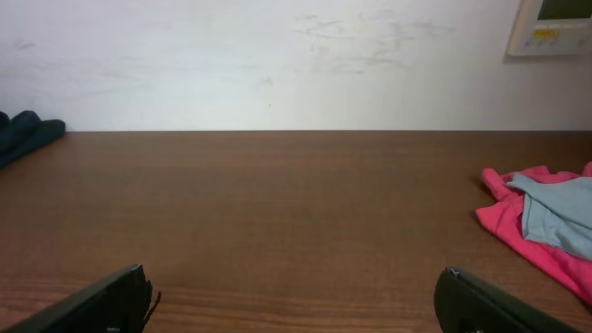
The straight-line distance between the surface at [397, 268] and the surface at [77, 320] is 30.0 centimetres.
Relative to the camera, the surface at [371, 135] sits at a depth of 59.8 centimetres.
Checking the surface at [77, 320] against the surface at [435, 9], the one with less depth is the surface at [77, 320].
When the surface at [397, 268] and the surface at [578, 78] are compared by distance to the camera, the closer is the surface at [397, 268].
